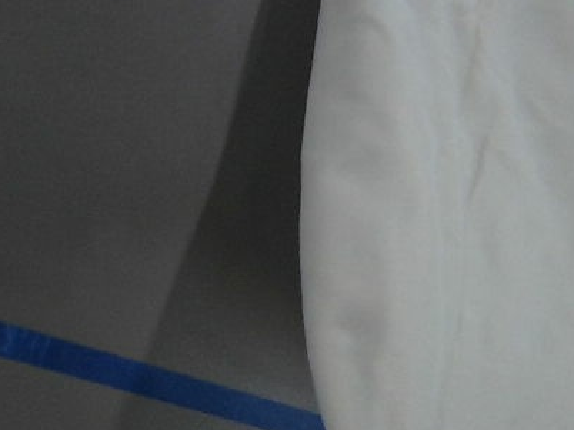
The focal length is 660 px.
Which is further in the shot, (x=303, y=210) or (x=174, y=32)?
(x=174, y=32)

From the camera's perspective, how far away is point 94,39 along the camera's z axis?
0.208 m

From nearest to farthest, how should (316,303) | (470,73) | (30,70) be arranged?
(316,303) → (30,70) → (470,73)

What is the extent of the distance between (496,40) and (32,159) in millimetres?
160

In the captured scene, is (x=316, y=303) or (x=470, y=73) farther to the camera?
(x=470, y=73)

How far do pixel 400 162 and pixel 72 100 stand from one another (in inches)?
4.00

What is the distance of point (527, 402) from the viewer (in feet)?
0.755

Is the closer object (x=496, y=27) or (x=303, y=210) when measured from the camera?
(x=303, y=210)

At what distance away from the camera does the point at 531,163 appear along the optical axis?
234mm

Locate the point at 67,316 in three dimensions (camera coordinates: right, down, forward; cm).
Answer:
(-6.7, 3.1, 21.1)

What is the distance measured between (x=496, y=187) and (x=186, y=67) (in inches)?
4.40

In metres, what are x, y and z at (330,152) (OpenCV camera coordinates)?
(0.012, -0.017, 0.180)

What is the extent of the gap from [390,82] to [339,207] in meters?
0.046

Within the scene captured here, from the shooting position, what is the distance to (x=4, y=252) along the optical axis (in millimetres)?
206

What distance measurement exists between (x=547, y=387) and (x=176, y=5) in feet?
0.603

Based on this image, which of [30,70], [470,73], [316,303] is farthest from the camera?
[470,73]

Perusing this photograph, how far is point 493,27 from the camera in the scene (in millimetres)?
232

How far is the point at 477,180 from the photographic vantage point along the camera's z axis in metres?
0.223

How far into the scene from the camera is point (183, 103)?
0.215 metres

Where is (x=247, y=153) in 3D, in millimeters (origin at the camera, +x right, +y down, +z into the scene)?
(-13, -20, 220)

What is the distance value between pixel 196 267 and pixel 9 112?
7.3 cm

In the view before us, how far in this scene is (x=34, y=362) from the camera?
0.687 feet

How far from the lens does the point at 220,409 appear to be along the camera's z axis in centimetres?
22.2
